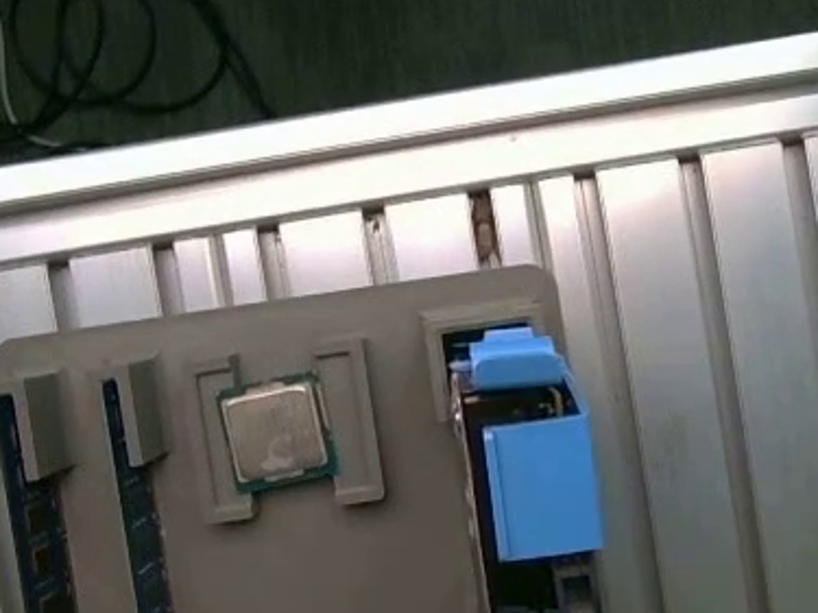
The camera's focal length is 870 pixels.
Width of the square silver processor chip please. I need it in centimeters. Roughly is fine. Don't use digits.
three centimetres
